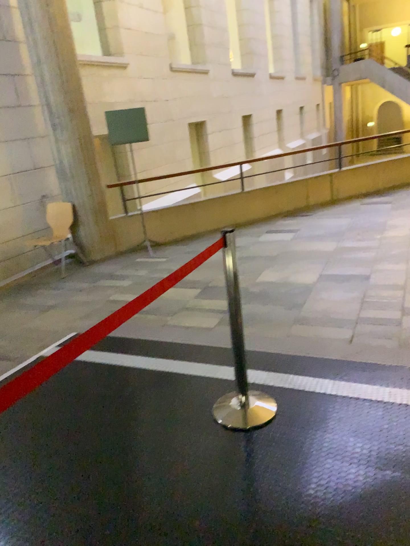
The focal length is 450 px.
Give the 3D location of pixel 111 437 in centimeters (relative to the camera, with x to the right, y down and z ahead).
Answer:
(-48, 88, 235)

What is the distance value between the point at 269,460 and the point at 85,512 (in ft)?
2.68

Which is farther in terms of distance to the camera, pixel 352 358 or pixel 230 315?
pixel 352 358

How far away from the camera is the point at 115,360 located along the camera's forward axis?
10.6 feet

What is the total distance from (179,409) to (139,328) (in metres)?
1.22

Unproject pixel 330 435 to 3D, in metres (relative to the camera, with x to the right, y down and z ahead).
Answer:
(0.61, 0.81, 2.19)

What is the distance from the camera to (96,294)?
465cm

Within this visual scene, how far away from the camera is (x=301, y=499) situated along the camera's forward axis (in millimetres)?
1824

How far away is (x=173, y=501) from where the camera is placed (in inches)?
74.2

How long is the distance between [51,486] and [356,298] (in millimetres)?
2745

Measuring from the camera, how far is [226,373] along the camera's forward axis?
2941 mm

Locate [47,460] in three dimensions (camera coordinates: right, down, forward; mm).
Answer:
(-768, 949, 2223)

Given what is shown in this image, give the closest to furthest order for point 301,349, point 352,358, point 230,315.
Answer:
point 230,315, point 352,358, point 301,349

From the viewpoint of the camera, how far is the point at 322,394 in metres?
2.55

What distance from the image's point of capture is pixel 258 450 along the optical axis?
215cm

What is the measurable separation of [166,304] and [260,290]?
2.92ft

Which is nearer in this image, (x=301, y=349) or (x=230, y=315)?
(x=230, y=315)

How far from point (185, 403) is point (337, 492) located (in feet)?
3.32

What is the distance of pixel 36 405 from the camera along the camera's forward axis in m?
2.73

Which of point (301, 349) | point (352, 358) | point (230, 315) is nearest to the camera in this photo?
point (230, 315)

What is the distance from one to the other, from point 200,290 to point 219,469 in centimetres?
255

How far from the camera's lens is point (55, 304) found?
4535 millimetres
